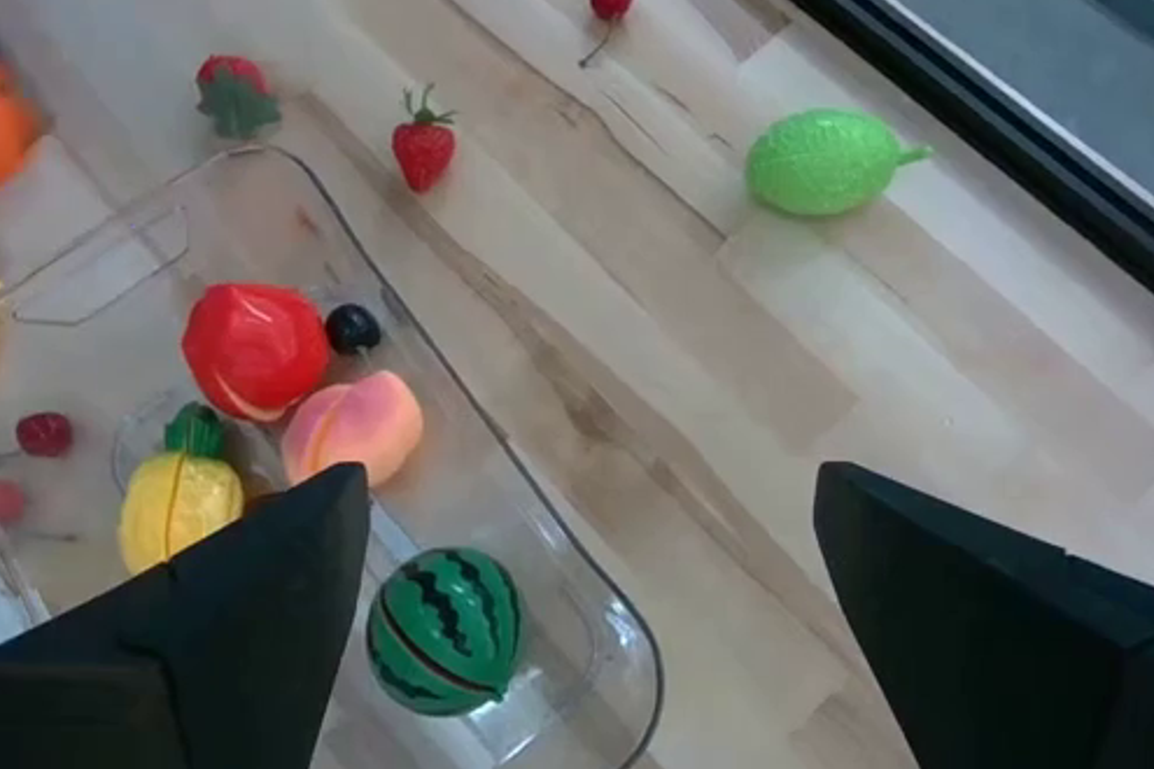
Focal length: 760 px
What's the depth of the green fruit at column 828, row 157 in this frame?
Roughly 34.1 cm
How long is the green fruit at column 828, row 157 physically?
Roughly 7.0 cm
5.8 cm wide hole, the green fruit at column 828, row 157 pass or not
Yes
